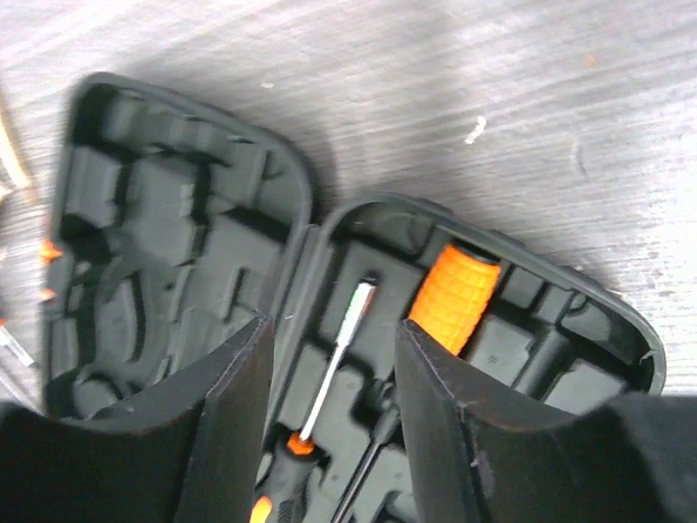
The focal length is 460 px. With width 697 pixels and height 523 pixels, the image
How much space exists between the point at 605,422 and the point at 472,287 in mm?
147

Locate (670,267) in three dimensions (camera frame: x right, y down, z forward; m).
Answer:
(0.129, 0.003, 0.185)

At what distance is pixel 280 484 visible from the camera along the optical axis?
0.248 metres

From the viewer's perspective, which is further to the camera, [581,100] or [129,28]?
[129,28]

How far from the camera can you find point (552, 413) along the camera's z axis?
75 mm

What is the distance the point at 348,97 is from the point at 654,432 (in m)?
0.200

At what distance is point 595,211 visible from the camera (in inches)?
7.45

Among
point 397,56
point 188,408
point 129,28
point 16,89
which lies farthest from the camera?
point 16,89

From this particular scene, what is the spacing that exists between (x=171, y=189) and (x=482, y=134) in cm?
14.8

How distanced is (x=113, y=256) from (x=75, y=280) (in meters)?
0.025

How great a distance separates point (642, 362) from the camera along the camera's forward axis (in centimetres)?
17.1

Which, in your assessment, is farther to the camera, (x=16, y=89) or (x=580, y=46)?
(x=16, y=89)

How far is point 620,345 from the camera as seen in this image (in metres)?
0.186

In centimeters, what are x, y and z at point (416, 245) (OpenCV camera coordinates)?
(3.1, -0.7, 21.1)

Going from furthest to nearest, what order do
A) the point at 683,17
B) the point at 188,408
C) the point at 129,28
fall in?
1. the point at 129,28
2. the point at 683,17
3. the point at 188,408

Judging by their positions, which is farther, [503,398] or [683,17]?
[683,17]

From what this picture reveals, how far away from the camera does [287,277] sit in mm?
207

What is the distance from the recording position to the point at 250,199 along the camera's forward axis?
232 mm

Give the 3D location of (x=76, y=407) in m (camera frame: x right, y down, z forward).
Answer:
(-0.190, 0.102, 0.314)

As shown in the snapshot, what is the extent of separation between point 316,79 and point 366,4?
38 millimetres

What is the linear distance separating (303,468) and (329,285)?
0.340ft

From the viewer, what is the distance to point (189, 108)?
0.671ft

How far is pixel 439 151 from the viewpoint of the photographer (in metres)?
0.204
